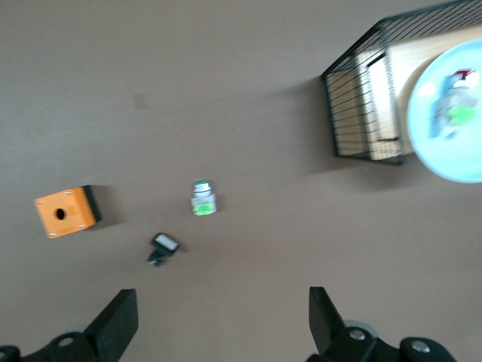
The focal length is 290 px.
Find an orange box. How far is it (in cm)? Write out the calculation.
Position in the image: (68, 211)
Endpoints: (61, 191), (74, 231)
Span in the image = √((74 - 61)² + (231 - 191)²) = 42 px
True span ≈ 7.6 cm
Depth = focal length · true span / span in the image = 290 · 7.6 / 42 = 52.5 cm
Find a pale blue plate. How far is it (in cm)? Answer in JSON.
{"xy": [454, 158], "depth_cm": 39.9}
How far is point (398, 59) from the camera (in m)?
0.391
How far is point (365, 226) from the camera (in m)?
0.588
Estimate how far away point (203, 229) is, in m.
0.591
